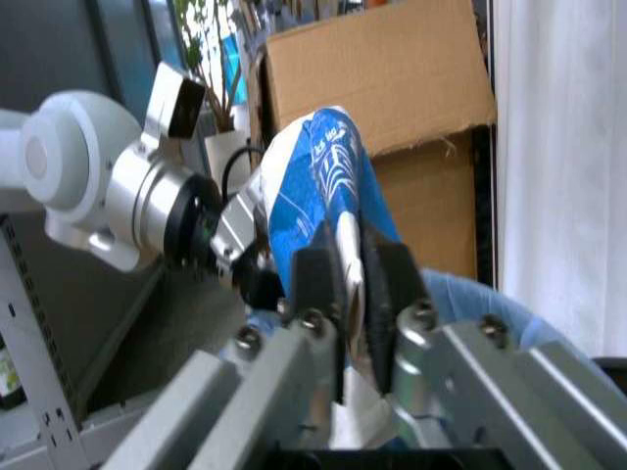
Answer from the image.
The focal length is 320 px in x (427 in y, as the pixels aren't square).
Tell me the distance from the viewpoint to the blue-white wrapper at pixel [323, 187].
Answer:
14.4 centimeters
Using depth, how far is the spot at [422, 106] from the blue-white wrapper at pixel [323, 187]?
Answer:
40.8 centimeters
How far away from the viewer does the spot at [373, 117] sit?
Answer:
48.7 centimeters
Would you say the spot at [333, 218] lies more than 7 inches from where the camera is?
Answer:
no
